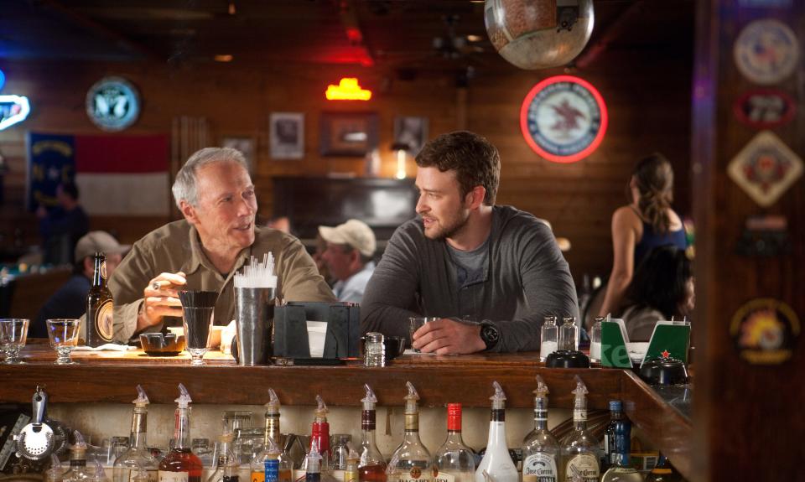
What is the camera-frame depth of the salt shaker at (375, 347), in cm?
231.8
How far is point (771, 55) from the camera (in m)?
1.246
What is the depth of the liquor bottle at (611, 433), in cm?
216.4
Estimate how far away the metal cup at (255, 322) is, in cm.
231.2
